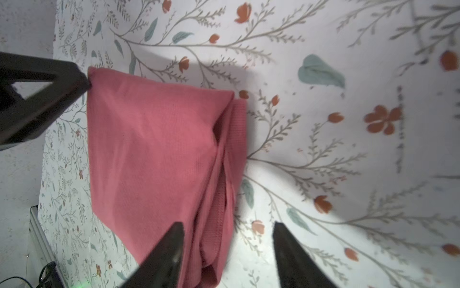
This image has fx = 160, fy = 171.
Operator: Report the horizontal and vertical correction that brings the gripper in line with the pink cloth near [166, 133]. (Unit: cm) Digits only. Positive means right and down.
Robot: [-5.0, -3.2]
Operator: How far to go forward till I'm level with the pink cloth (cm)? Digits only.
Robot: 6.1
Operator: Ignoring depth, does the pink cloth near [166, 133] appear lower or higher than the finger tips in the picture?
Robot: higher
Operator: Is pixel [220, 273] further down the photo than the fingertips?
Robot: yes
